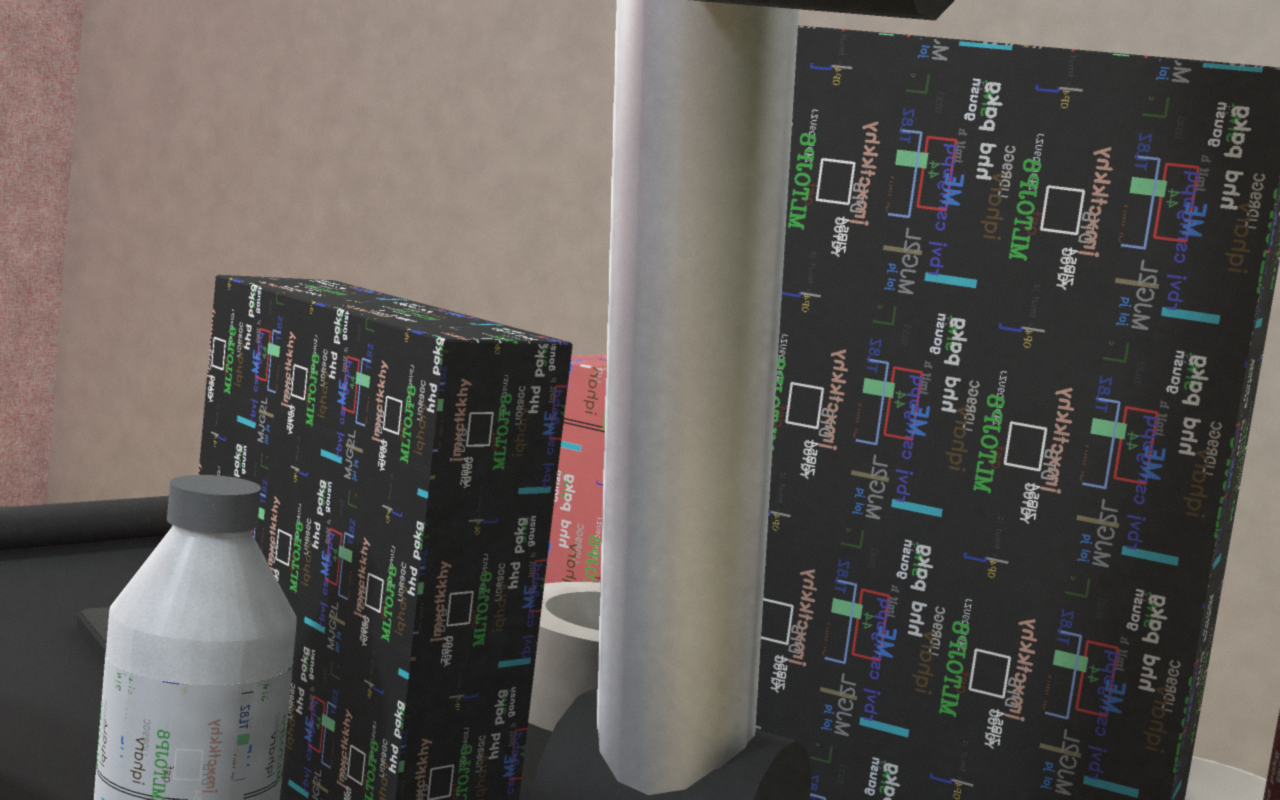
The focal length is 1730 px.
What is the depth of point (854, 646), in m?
0.638
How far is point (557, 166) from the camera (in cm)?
353.6
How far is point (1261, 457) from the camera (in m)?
2.819
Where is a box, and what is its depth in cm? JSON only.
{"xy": [393, 525], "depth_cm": 60.8}
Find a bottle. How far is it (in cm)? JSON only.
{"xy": [198, 659], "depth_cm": 56.2}
